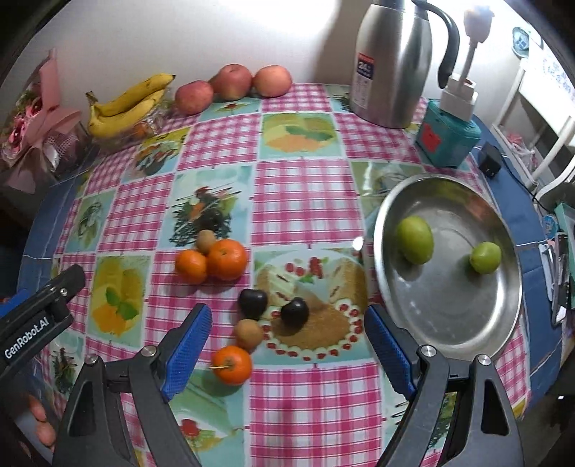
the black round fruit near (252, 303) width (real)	26 millimetres.
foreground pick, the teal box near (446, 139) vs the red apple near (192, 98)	The teal box.
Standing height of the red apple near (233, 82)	63 millimetres.
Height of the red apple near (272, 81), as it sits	57 millimetres.
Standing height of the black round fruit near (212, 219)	18 millimetres.
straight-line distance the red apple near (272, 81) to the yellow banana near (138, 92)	271 millimetres.
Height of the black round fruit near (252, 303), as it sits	21 millimetres.
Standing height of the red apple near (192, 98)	57 millimetres.
